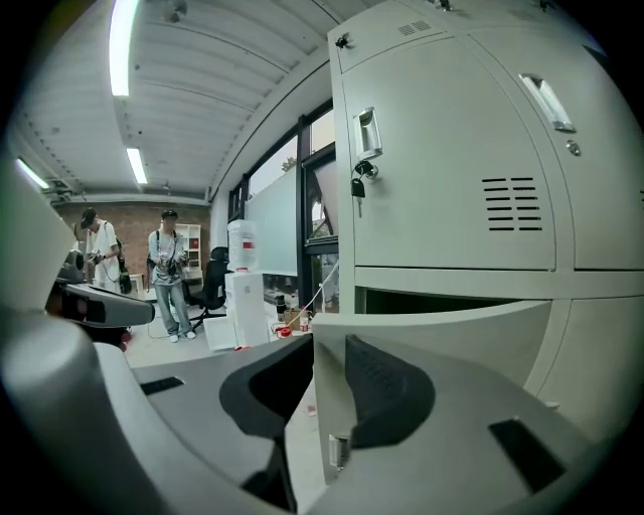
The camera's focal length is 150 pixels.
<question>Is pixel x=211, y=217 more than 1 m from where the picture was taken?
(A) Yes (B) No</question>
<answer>(A)</answer>
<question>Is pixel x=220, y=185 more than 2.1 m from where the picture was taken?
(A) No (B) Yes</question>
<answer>(B)</answer>
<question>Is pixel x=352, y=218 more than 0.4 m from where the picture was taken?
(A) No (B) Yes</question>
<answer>(A)</answer>
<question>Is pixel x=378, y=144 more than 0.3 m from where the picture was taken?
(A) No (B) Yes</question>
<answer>(A)</answer>
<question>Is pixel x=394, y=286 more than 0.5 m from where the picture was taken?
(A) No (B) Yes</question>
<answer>(A)</answer>
